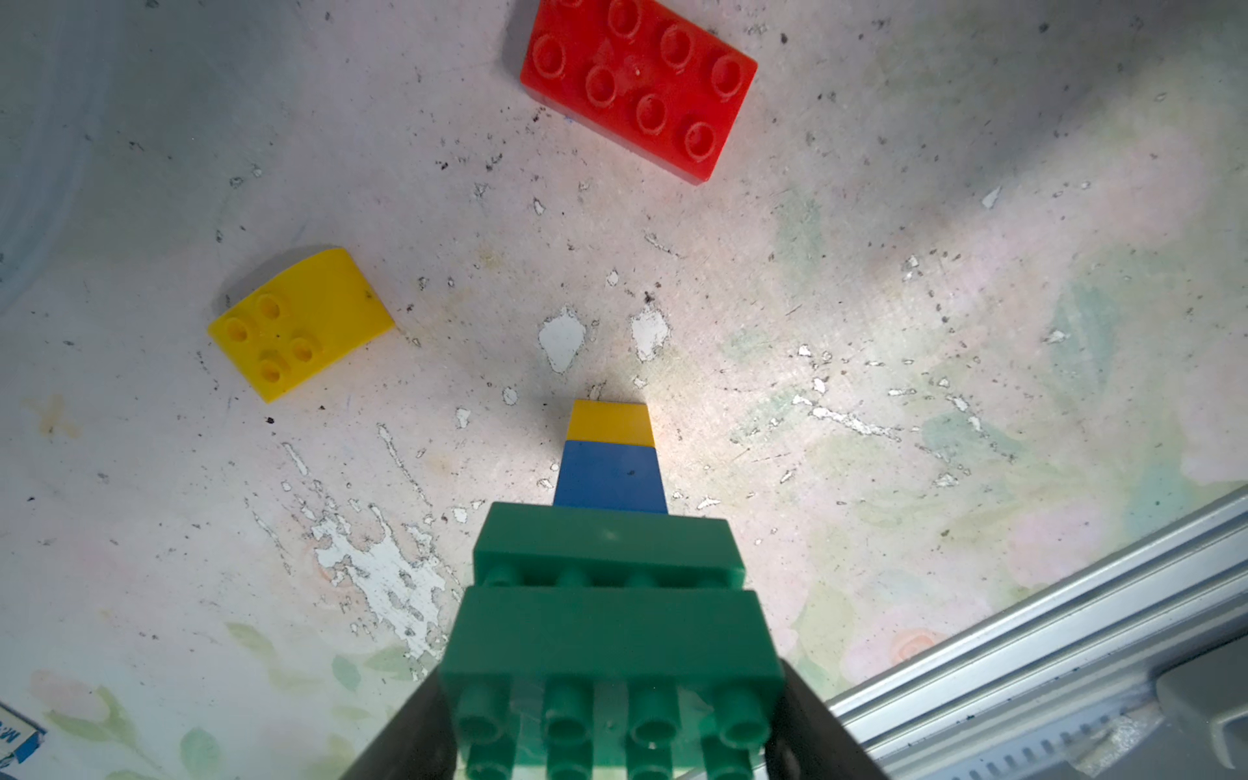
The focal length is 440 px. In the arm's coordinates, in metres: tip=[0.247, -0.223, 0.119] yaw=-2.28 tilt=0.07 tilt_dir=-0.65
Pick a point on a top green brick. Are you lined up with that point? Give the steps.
Top green brick: at (607, 634)
Where the gripper would land: (610, 665)
Offset right in the picture ≈ -0.001 m
Offset up in the picture ≈ 0.026 m
Picture right, in the arm's axes = (cos(yaw), sin(yaw)) = (cos(-2.28), sin(-2.28)) = (-0.651, -0.759)
Picture up, in the arm's axes = (-sin(yaw), cos(yaw)) = (0.759, -0.651)
Move = offset right × picture right + offset up × picture up = -0.001 × (-0.651, -0.759) + 0.026 × (0.759, -0.651) = (0.020, -0.016) m
Goal = tip + move = (0.247, -0.223) + (0.020, -0.016) = (0.267, -0.239) m
Distance to move = √(0.020² + (-0.016)²) = 0.026 m
Lined up (within 0.02 m)? 0.026 ≥ 0.02, so no
